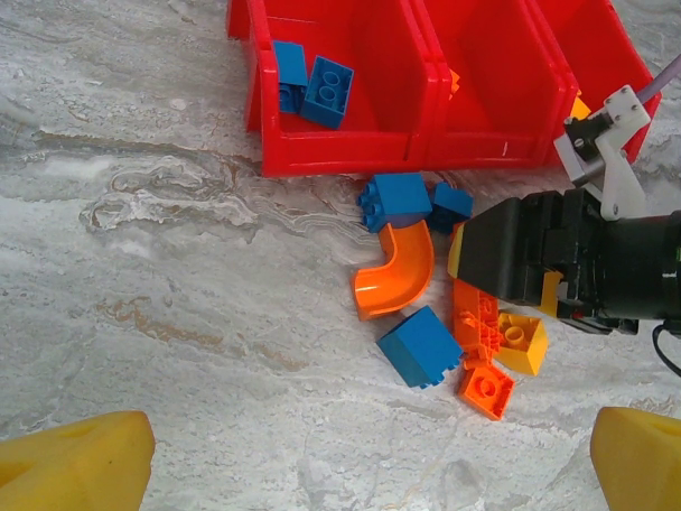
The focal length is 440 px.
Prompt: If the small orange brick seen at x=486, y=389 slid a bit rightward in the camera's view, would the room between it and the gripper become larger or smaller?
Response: Larger

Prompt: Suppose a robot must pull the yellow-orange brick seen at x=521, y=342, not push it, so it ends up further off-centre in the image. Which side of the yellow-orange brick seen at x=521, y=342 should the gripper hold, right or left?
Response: Right

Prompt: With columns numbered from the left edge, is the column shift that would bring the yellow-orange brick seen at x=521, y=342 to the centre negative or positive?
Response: Negative

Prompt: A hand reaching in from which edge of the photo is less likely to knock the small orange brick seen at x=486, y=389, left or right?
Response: Left

